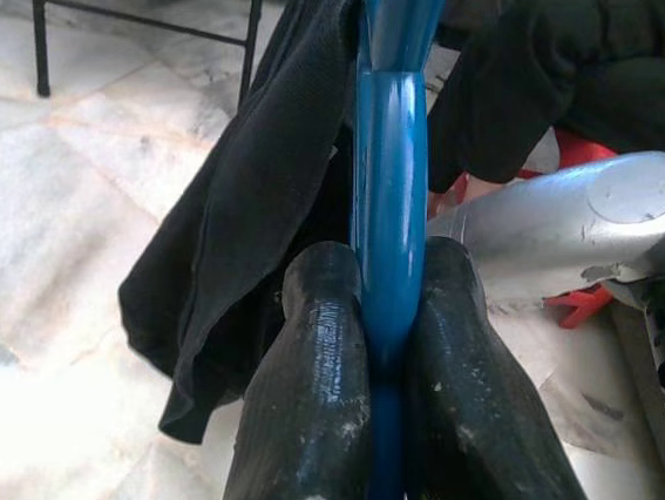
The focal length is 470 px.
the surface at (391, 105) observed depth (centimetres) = 6.9
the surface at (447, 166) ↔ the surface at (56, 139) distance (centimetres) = 77.1
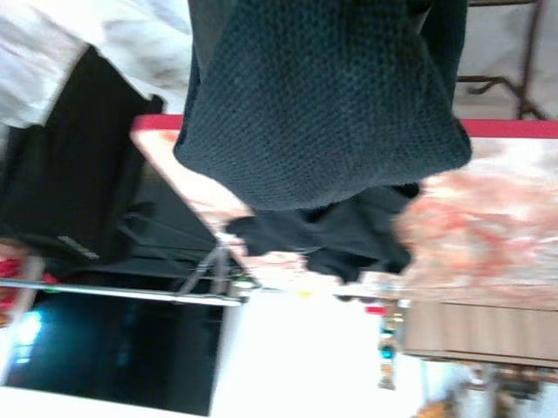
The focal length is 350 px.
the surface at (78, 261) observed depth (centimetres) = 96.6
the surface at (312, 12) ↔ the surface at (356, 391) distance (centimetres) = 177.4
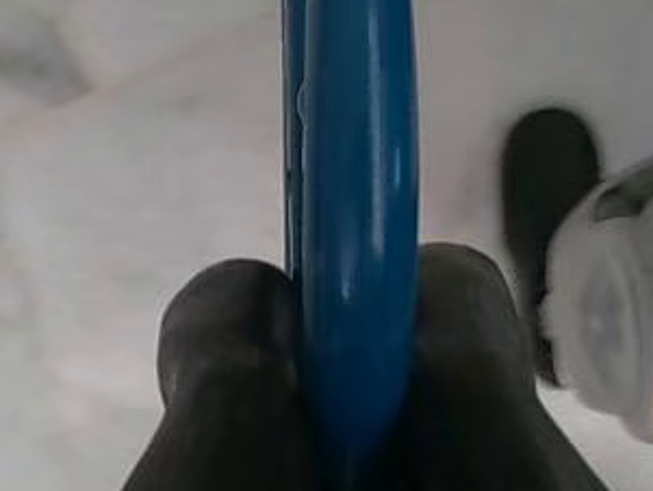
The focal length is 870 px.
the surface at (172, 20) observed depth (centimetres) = 61.2
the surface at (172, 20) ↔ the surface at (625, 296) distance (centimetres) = 41.0
